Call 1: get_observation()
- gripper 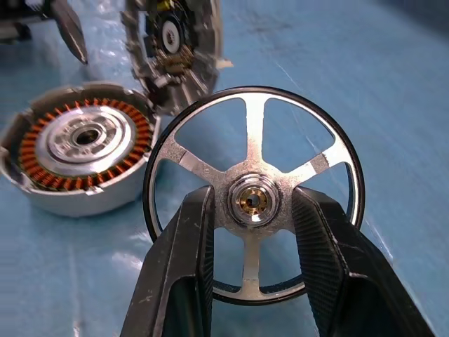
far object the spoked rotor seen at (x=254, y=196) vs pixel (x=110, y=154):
pixel (x=110, y=154)
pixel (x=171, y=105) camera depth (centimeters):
17.3
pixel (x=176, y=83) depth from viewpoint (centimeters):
16.2
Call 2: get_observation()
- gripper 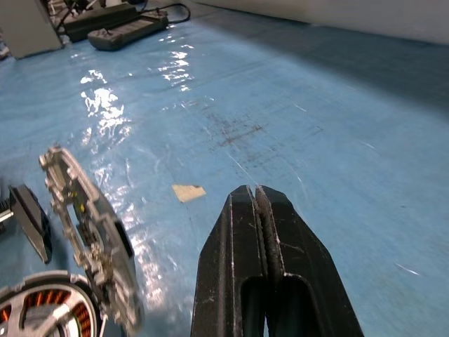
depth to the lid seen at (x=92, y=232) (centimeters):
13.1
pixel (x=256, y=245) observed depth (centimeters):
6.6
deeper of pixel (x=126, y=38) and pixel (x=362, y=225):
pixel (x=126, y=38)
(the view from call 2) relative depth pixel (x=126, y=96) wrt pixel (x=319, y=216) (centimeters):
23.3
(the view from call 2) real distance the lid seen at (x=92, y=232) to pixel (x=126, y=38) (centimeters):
69.5
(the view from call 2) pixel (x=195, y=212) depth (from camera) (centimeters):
24.3
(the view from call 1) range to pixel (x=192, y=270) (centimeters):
6.0
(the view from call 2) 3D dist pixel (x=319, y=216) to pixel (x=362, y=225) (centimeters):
3.2
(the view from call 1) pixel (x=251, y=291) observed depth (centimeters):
10.0
